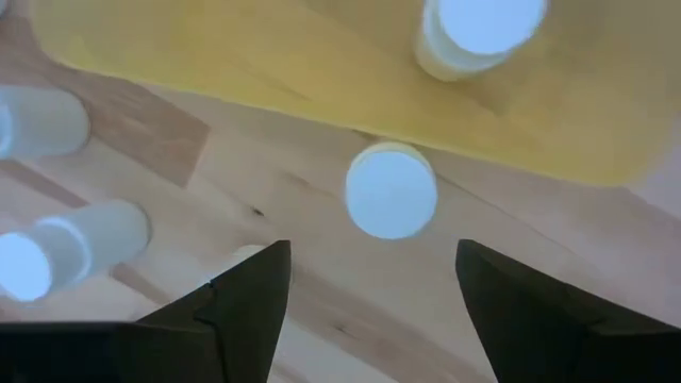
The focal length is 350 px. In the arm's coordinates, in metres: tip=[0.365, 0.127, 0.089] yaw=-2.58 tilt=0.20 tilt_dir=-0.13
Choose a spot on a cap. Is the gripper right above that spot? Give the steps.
Cap: pixel (391, 187)
Spot straight below the gripper: (380, 223)
Offset right in the image ≈ 0.003 m
Offset up in the image ≈ 0.015 m
Image right, in the arm's axes = (cos(yaw), sin(yaw)) = (cos(-2.58), sin(-2.58)) = (-0.846, -0.533)
Image up, in the arm's axes = (-sin(yaw), cos(yaw)) = (0.533, -0.846)
Move = offset right * image right + offset up * image up = 0.003 * (-0.846, -0.533) + 0.015 * (0.533, -0.846) = (0.005, -0.014) m
Goal = tip + move = (0.365, 0.127) + (0.005, -0.014) = (0.370, 0.113) m
Length of the move = sqrt(0.005^2 + (-0.014)^2) = 0.015 m
Lined up (within 0.02 m)? 0.015 < 0.02, so yes
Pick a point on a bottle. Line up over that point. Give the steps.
Bottle: pixel (77, 243)
Spot straight below the gripper: (380, 223)
Offset right in the image ≈ -0.159 m
Offset up in the image ≈ -0.024 m
Image right, in the arm's axes = (cos(yaw), sin(yaw)) = (cos(-2.58), sin(-2.58)) = (-0.846, -0.533)
Image up, in the arm's axes = (-sin(yaw), cos(yaw)) = (0.533, -0.846)
Move = offset right * image right + offset up * image up = -0.159 * (-0.846, -0.533) + (-0.024) * (0.533, -0.846) = (0.122, 0.105) m
Goal = tip + move = (0.365, 0.127) + (0.122, 0.105) = (0.487, 0.232) m
Length of the move = sqrt(0.122^2 + 0.105^2) = 0.161 m
Lined up before moving (within 0.02 m)? 0.161 >= 0.02, so no
